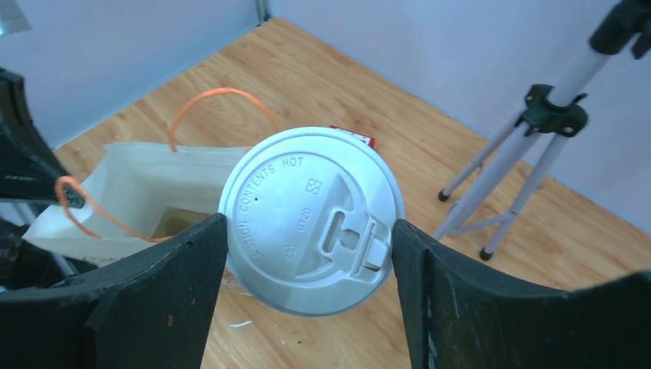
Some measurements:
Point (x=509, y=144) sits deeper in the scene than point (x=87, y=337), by 28.6 cm.
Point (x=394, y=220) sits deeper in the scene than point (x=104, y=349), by 7.6 cm.
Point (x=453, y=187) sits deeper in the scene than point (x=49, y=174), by 27.3 cm.
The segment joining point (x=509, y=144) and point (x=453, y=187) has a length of 22.1 cm.
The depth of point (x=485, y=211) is 61.0 cm.
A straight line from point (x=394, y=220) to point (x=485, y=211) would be 54.4 cm long.
